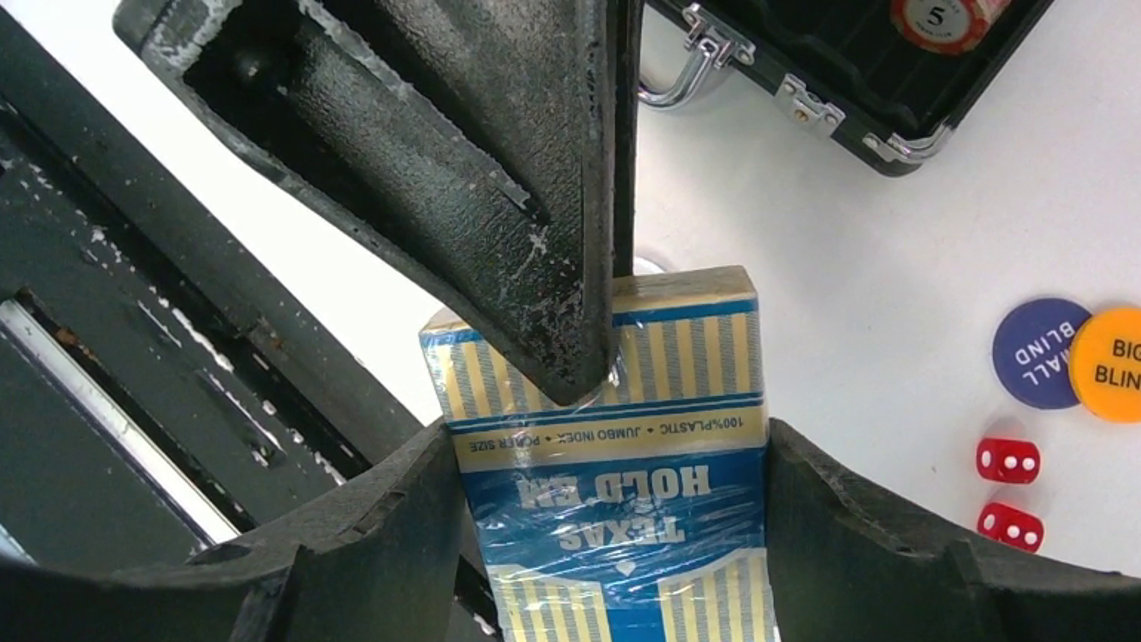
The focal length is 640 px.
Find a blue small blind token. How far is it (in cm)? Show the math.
Position in the image: (1036, 332)
Edges: (1031, 406), (1046, 298)
Size in the image = √((1046 - 1031)² + (406 - 298)²) = 109 px
True size ≈ 4.6 cm
Depth = focal length × true size / size in the image = 640 × 4.6 / 109 = 27.0 cm
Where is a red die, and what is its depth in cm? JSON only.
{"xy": [1005, 525], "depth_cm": 25.5}
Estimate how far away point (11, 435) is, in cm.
28.0
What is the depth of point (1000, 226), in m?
0.276
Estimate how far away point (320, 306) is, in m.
0.283
